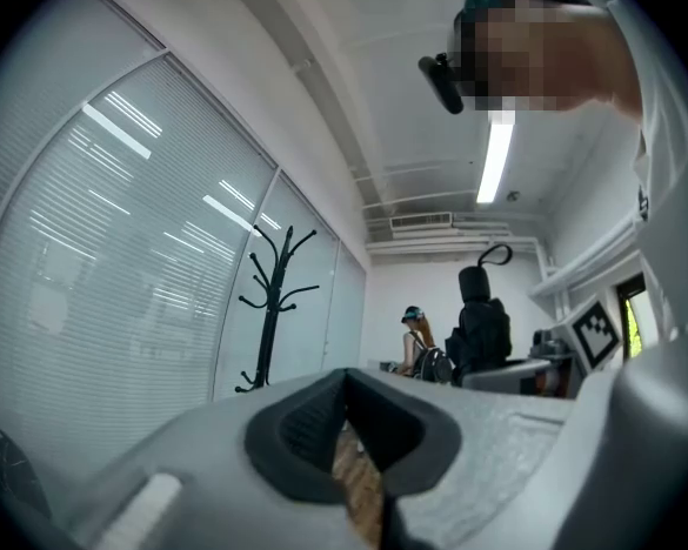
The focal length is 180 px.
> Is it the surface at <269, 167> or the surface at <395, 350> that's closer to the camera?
the surface at <269, 167>
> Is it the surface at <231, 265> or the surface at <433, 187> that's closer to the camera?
the surface at <231, 265>
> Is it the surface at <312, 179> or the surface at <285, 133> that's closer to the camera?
the surface at <285, 133>
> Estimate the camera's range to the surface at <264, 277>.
~0.68 m
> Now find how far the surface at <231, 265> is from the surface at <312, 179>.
~1.23 m
